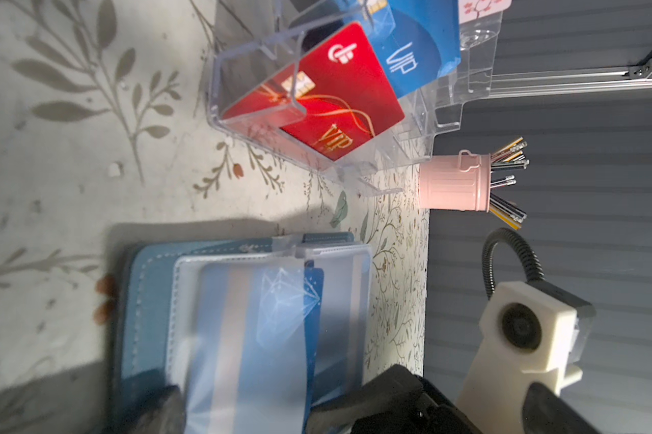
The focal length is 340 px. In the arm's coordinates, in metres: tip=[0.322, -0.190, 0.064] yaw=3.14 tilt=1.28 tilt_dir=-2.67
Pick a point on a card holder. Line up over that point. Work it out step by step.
Card holder: at (147, 273)
Where the gripper would land: (227, 383)
Offset right in the image: about -0.023 m
Offset up in the image: about 0.036 m
Image right, in the arm's axes = (cos(yaw), sin(yaw)) = (cos(3.14), sin(3.14)) = (-1.000, 0.002)
Image up, in the arm's axes = (-sin(yaw), cos(yaw)) = (-0.002, -1.000)
Move = offset right * image right + offset up * image up = -0.023 * (-1.000, 0.002) + 0.036 * (-0.002, -1.000) = (0.023, -0.036) m
Target = tip + move = (0.322, -0.190) + (0.023, -0.036) = (0.345, -0.226) m
Length of the move = sqrt(0.023^2 + (-0.036)^2) = 0.043 m
Already lined up (within 0.02 m)? 0.043 >= 0.02, so no
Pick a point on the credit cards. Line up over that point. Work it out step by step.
Credit cards: at (284, 315)
Where the gripper would land: (227, 383)
Offset right in the image: about 0.023 m
Offset up in the image: about 0.014 m
Image right, in the arm's axes = (cos(yaw), sin(yaw)) = (cos(3.14), sin(3.14)) = (-1.000, 0.002)
Image up, in the arm's axes = (-sin(yaw), cos(yaw)) = (-0.002, -1.000)
Move = offset right * image right + offset up * image up = 0.023 * (-1.000, 0.002) + 0.014 * (-0.002, -1.000) = (-0.023, -0.014) m
Target = tip + move = (0.322, -0.190) + (-0.023, -0.014) = (0.299, -0.204) m
Length of the move = sqrt((-0.023)^2 + (-0.014)^2) = 0.027 m
Already lined up (within 0.02 m)? 0.027 >= 0.02, so no
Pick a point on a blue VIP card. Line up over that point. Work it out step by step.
Blue VIP card: at (406, 24)
Where the gripper would land: (227, 383)
Offset right in the image: about 0.043 m
Offset up in the image: about 0.116 m
Image right, in the arm's axes = (cos(yaw), sin(yaw)) = (cos(3.14), sin(3.14)) = (-1.000, 0.002)
Image up, in the arm's axes = (-sin(yaw), cos(yaw)) = (-0.002, -1.000)
Move = offset right * image right + offset up * image up = 0.043 * (-1.000, 0.002) + 0.116 * (-0.002, -1.000) = (-0.043, -0.116) m
Target = tip + move = (0.322, -0.190) + (-0.043, -0.116) = (0.279, -0.306) m
Length of the move = sqrt((-0.043)^2 + (-0.116)^2) = 0.124 m
Already lined up (within 0.02 m)? 0.124 >= 0.02, so no
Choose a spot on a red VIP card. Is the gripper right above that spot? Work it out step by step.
Red VIP card: at (328, 98)
Where the gripper would land: (227, 383)
Offset right in the image: about 0.035 m
Offset up in the image: about 0.090 m
Image right, in the arm's axes = (cos(yaw), sin(yaw)) = (cos(3.14), sin(3.14)) = (-1.000, 0.002)
Image up, in the arm's axes = (-sin(yaw), cos(yaw)) = (-0.002, -1.000)
Move = offset right * image right + offset up * image up = 0.035 * (-1.000, 0.002) + 0.090 * (-0.002, -1.000) = (-0.035, -0.090) m
Target = tip + move = (0.322, -0.190) + (-0.035, -0.090) = (0.287, -0.280) m
Length of the move = sqrt((-0.035)^2 + (-0.090)^2) = 0.097 m
Lined up (within 0.02 m)? 0.097 >= 0.02, so no
